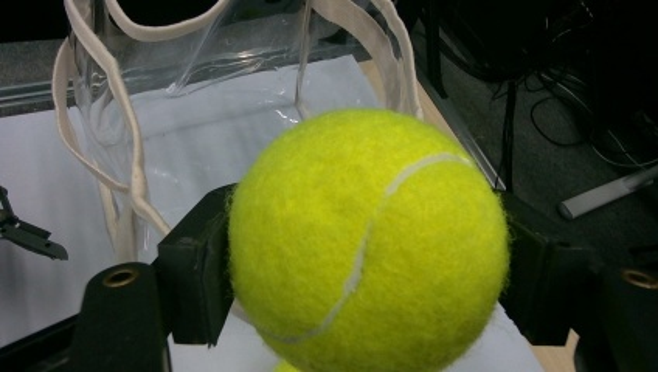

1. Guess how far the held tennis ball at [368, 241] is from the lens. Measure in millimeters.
~59 millimetres
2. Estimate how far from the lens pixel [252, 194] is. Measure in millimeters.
~70 millimetres
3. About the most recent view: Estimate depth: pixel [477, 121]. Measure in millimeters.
~1413 millimetres
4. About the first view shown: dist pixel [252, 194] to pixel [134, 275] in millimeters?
~27 millimetres
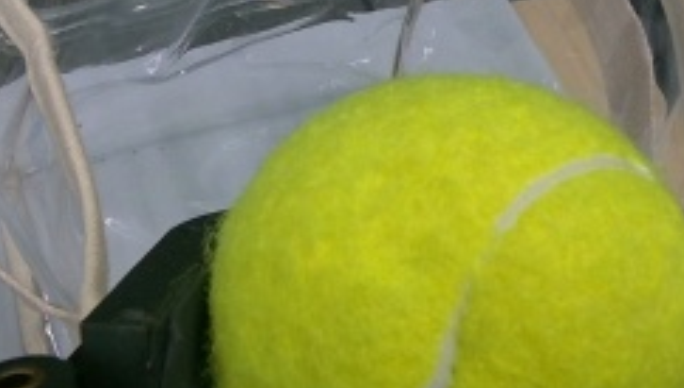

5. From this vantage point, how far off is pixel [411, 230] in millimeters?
~62 millimetres
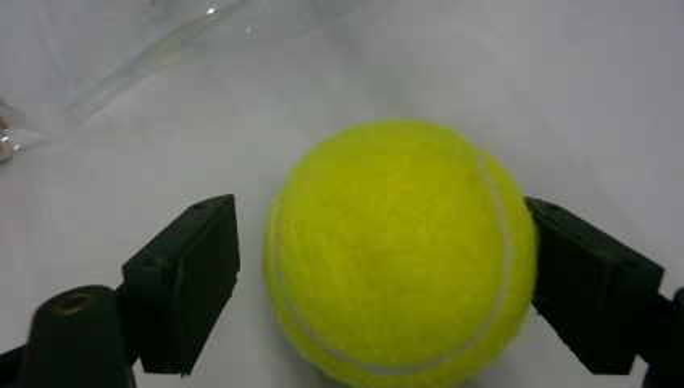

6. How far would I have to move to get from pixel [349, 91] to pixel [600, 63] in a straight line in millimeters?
~107 millimetres
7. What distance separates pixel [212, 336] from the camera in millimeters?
~117 millimetres
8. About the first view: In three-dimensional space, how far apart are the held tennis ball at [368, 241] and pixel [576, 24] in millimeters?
~1913 millimetres
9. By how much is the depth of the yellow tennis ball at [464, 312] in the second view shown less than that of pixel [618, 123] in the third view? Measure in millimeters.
79 millimetres
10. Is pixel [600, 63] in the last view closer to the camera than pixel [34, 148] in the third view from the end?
Yes
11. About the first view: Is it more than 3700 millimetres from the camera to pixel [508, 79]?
No
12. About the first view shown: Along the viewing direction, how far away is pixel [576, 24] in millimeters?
~1461 millimetres
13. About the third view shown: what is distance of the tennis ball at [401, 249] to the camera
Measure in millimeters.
~61 millimetres
